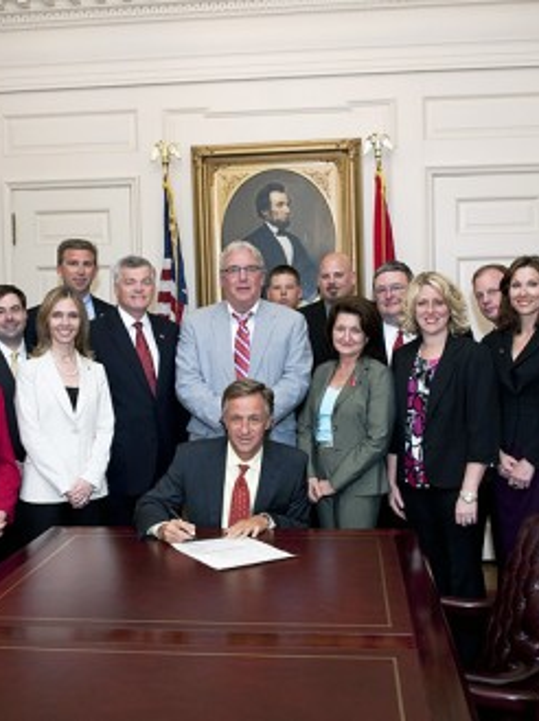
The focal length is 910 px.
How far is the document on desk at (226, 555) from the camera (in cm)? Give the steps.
Edge pixels: (171, 544), (294, 556)
Real size ≈ 34.1 cm
Apparent size = sqrt((294 - 171)^2 + (556 - 544)^2) = 124 px
Depth = focal length * real size / apparent size = 910 * 34.1 / 124 = 250.2 cm
